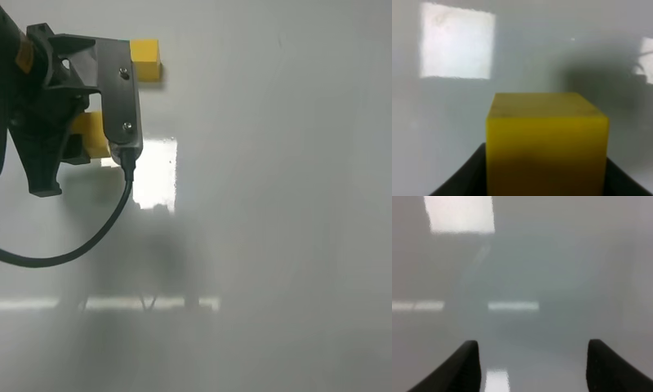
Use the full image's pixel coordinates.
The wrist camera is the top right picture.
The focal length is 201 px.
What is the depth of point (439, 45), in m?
0.15
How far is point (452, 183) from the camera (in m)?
0.07
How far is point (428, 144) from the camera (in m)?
0.16
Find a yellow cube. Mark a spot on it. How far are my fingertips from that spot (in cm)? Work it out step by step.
Where the fingertips would meet: at (534, 161), depth ≈ 10.2 cm
Yellow cube: at (547, 143), depth ≈ 7.3 cm
Ahead = object depth - fingertip depth = 7.3 - 10.2 = -2.9 cm
Right of the fingertips ≈ 0.3 cm
Down from the fingertips ≈ -1.7 cm
Total distance = sqrt(ahead^2 + right^2 + down^2) = sqrt((-2.9)^2 + 0.3^2 + (-1.7)^2) = 3.4 cm
